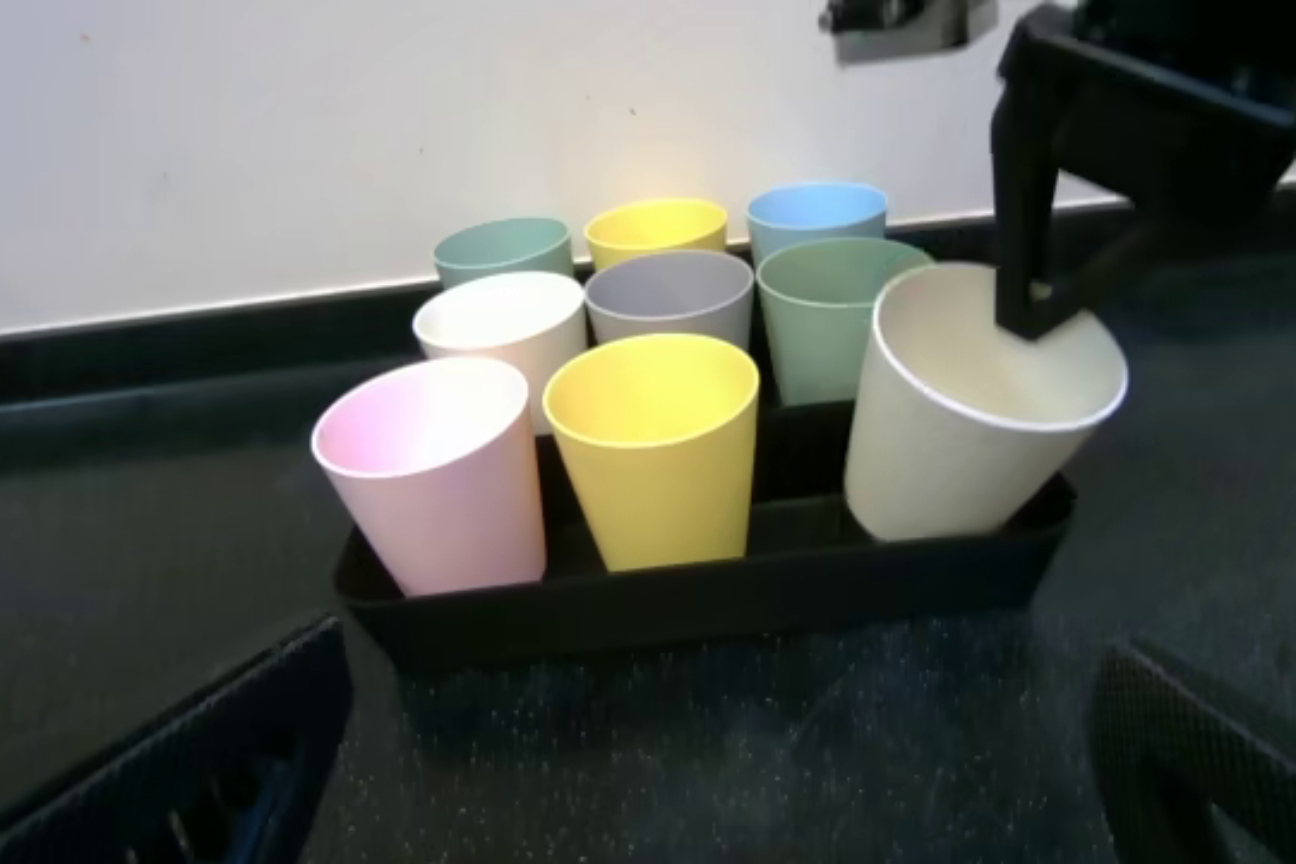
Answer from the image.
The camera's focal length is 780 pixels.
How much is the width of the pink cup at pixel 423,435?
A) 12.9 centimeters
B) 6.6 centimeters
C) 3.3 centimeters
D) 1.7 centimeters
B)

Can the hand, opened 4 centimeters, get around the yellow cup at pixel 654,397?
A) No
B) Yes
A)

how far away is the white cup at pixel 946,428 from the camera in this shot
A) 24.0 centimeters
B) 11.8 centimeters
A)

Is the green cup at pixel 824,277 nearer the camera than the black tray at pixel 819,577, or is it the reverse?
A) the black tray
B) the green cup
A)

